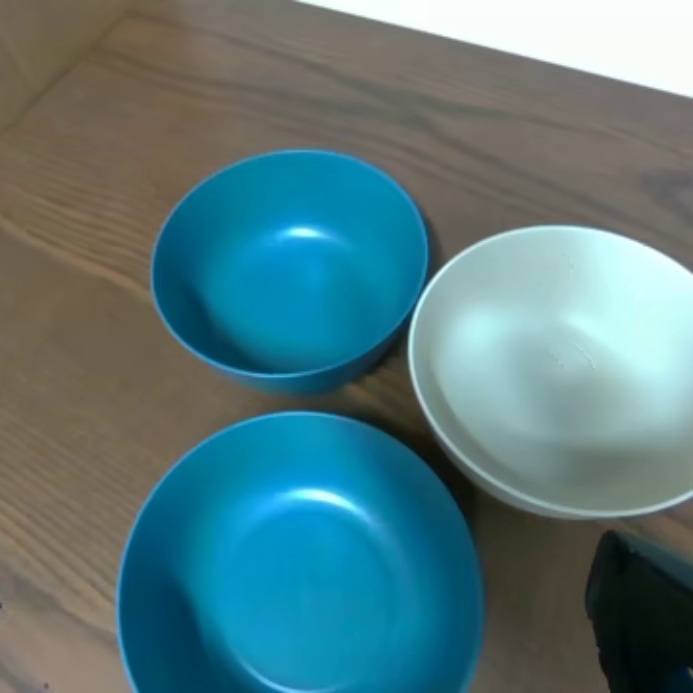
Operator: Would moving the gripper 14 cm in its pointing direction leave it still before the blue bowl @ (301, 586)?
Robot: Yes
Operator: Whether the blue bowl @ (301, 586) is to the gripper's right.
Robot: Yes
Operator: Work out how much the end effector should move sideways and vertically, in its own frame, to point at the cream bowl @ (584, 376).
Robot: Shift 0.188 m to the right and 0.111 m down.
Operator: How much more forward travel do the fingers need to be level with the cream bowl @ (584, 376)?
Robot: That'd be 0.265 m.
